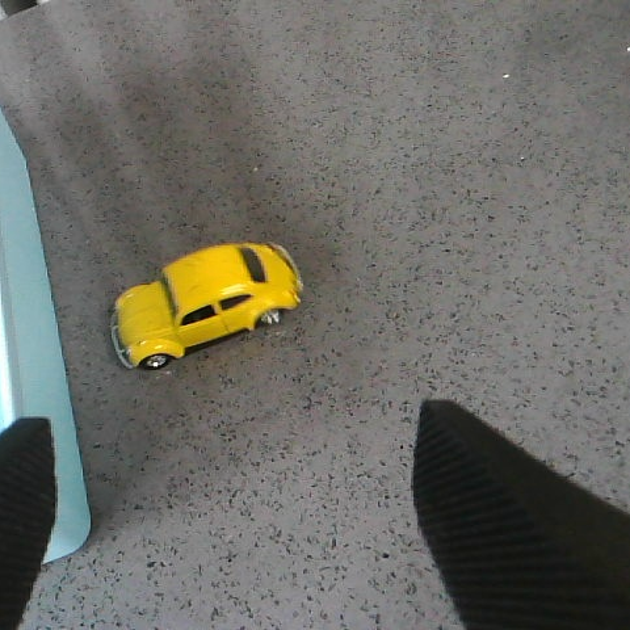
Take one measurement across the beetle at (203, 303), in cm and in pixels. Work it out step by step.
Actual size ≈ 5.0 cm
Opposite edges: (185, 254), (217, 339)
Size in the image = √((217 − 185)² + (339 − 254)²) = 91 px
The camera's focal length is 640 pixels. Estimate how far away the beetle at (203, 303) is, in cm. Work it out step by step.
Depth = focal length × actual size ÷ size in the image = 640 × 5.0 ÷ 91 = 35.2 cm
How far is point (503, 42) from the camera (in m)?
0.47
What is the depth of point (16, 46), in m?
0.58
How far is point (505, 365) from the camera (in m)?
0.33
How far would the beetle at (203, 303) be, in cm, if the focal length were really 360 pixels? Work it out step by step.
Depth = focal length × actual size ÷ size in the image = 360 × 5.0 ÷ 91 = 19.8 cm
